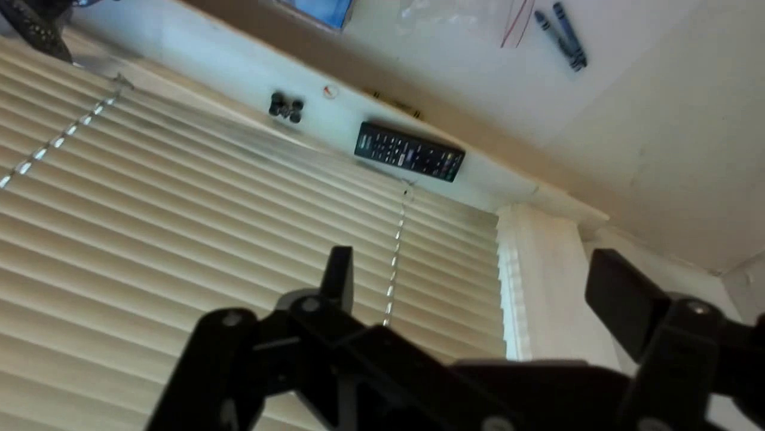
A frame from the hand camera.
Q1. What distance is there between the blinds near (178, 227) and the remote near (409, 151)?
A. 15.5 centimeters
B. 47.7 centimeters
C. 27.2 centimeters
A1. C.

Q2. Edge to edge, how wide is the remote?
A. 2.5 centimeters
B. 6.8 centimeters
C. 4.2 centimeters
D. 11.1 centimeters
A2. C.

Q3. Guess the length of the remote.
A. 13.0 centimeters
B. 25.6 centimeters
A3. A.

